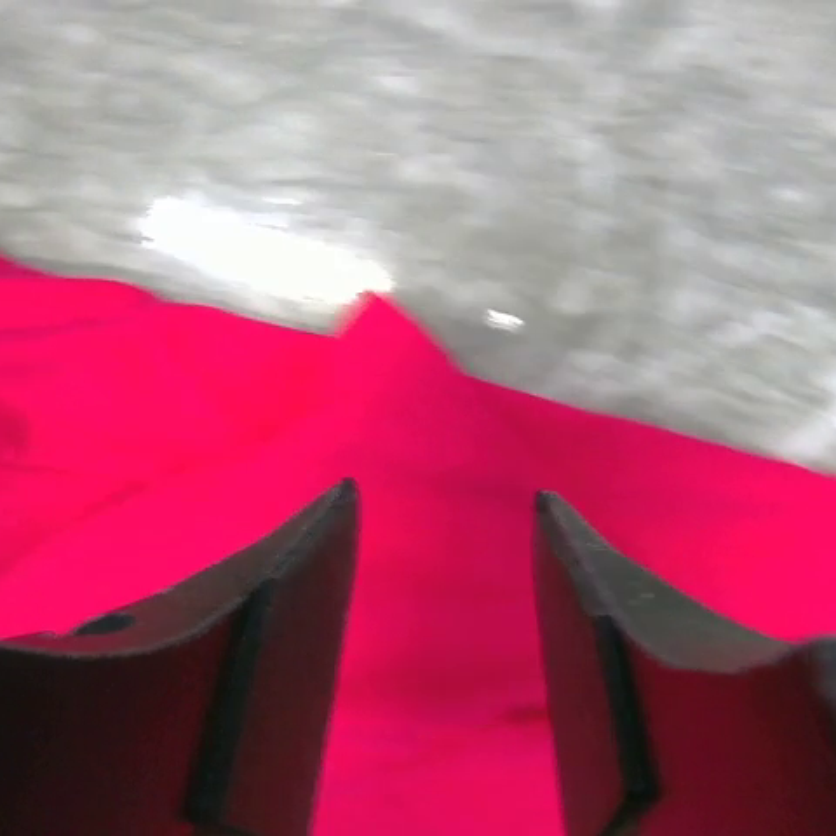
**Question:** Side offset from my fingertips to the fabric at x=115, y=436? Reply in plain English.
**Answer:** Roughly 11.1 centimeters to the left.

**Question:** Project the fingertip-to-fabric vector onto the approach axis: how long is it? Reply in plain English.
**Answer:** I'd say 5.4 centimeters.

